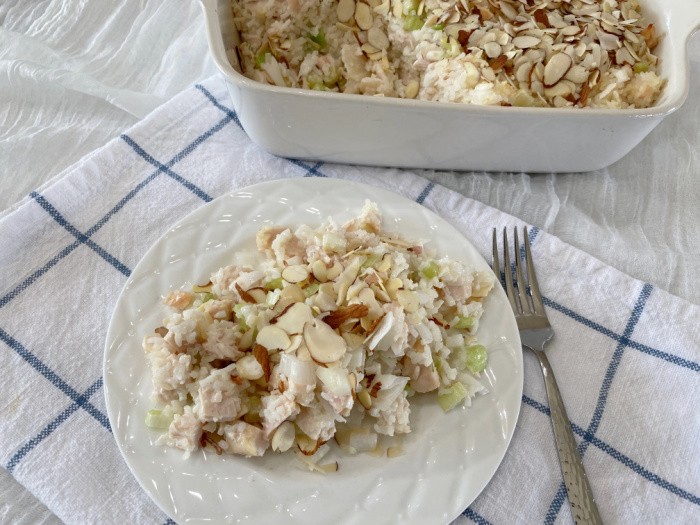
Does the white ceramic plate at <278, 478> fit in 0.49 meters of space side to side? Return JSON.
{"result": true}

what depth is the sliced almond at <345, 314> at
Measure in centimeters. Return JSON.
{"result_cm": 48.4}

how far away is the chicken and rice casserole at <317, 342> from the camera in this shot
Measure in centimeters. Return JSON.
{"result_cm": 47.2}

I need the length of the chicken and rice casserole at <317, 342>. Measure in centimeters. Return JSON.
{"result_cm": 17.9}

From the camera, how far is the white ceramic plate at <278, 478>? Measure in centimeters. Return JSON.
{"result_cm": 47.4}

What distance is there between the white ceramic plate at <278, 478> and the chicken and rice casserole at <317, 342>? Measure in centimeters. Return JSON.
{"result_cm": 7.1}

